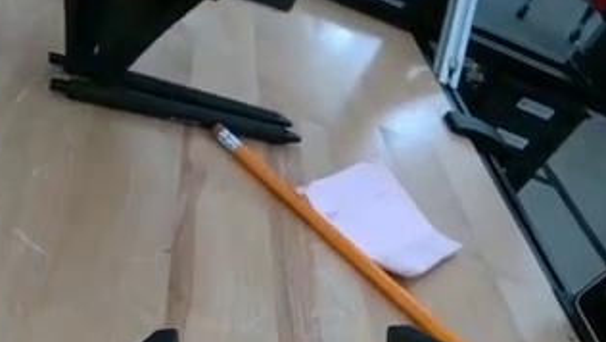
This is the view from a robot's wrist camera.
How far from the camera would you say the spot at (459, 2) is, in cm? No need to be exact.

62 cm

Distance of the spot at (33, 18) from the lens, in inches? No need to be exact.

14 in

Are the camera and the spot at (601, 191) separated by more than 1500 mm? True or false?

True

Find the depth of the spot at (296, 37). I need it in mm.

522 mm

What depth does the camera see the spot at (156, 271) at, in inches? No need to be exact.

9 in

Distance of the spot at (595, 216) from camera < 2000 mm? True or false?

False

